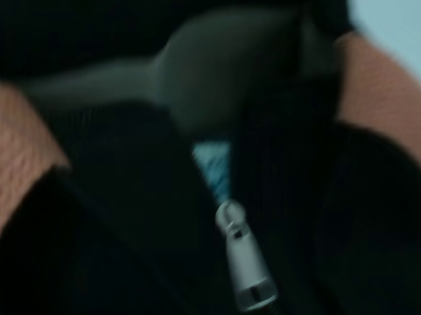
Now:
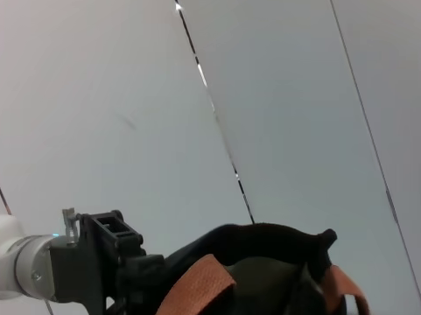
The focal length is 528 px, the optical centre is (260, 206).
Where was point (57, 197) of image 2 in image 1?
out of view
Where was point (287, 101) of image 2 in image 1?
out of view
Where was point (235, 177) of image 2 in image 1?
out of view
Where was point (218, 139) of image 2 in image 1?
out of view
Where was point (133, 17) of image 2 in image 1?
out of view
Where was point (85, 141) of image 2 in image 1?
out of view
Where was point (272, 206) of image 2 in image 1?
out of view
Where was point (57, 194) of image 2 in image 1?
out of view
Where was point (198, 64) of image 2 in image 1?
out of view
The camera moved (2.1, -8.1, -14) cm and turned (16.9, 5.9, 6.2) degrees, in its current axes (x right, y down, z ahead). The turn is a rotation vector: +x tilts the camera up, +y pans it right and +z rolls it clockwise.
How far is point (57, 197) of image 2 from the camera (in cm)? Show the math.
Match in image 1: out of view, so can't triangulate
Estimated depth ≈ 86.2 cm
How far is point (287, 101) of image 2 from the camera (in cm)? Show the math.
Match in image 1: out of view, so can't triangulate
Estimated depth ≈ 81.5 cm
